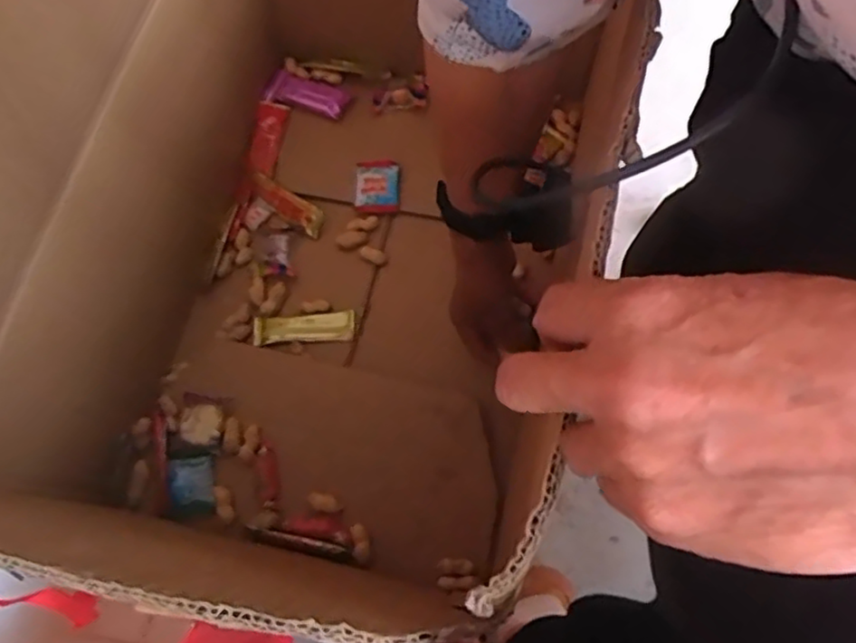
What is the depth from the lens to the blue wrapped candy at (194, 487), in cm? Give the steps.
Opposite edges: (191, 456), (191, 513)
True span parallel to the image plane: about 5.2 cm
Span in pixels = 513 - 456 = 57 px
Focal length: about 670 px
Depth = focal length * true span / span in pixels = 670 * 5.2 / 57 = 61.1 cm
